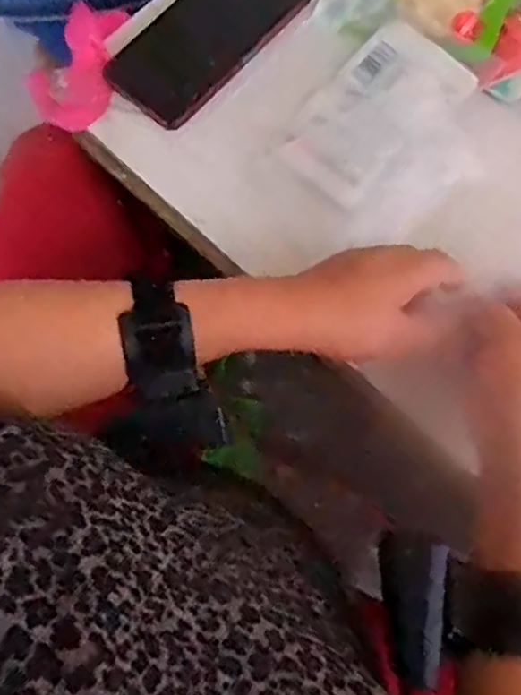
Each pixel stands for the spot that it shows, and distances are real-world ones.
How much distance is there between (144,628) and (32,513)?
0.049 metres

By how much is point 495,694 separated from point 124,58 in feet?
1.491

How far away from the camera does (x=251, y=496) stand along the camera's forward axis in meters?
0.360

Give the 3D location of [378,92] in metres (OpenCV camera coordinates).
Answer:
(0.085, -0.184, 0.463)

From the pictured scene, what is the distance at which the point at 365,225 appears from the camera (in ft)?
1.451

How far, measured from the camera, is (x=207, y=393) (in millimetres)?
352

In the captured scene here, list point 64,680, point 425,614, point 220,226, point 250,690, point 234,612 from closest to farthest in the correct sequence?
point 64,680 < point 250,690 < point 234,612 < point 425,614 < point 220,226

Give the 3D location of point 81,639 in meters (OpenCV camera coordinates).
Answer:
(-0.049, 0.080, 0.186)

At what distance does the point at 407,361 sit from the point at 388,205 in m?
0.135

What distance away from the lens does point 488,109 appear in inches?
18.04

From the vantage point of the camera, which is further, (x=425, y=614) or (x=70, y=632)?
(x=425, y=614)

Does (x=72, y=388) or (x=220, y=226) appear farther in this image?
(x=220, y=226)

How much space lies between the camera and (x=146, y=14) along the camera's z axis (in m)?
0.494

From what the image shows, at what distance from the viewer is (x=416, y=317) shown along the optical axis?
0.366 meters

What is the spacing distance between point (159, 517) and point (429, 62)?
0.380 m

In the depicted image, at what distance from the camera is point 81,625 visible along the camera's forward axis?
188 millimetres

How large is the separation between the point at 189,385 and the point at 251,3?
0.319 metres

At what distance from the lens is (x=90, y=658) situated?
0.602ft

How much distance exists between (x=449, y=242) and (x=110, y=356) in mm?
240

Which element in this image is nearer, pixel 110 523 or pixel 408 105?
pixel 110 523

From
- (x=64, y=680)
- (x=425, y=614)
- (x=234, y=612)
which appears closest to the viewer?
(x=64, y=680)

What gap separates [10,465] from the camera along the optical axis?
221 mm

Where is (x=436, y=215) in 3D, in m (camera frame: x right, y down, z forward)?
(0.120, -0.090, 0.444)
